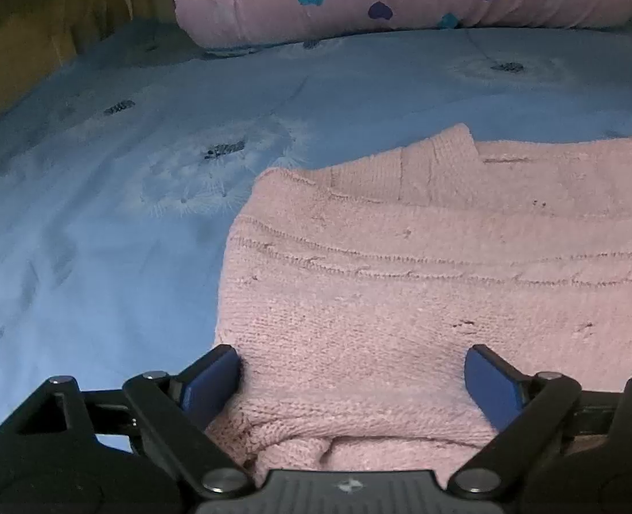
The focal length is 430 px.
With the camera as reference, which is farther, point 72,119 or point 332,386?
point 72,119

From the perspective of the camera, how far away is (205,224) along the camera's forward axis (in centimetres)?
27.9

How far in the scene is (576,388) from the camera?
0.284 ft

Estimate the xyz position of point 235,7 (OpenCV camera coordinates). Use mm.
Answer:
(-147, -427, 639)

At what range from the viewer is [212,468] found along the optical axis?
6.6 centimetres

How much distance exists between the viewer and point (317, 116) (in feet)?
1.296

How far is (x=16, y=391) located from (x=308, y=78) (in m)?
0.466

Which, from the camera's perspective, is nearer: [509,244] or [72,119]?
[509,244]

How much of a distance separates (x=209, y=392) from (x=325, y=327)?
0.051m

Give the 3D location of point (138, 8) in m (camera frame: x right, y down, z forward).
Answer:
(-0.633, -0.849, 1.208)

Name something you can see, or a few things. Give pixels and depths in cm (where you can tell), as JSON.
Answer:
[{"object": "pink knitted sweater", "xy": [468, 281]}, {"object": "blue dandelion-print bedsheet", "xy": [66, 247], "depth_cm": 30.3}]

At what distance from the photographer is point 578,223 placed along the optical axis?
0.193 m

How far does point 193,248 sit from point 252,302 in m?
0.105

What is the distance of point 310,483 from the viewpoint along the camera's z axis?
0.201ft

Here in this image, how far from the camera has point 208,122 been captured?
447mm

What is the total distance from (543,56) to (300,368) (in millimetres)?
552

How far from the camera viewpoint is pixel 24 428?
0.236 ft

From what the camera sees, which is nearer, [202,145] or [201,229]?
[201,229]
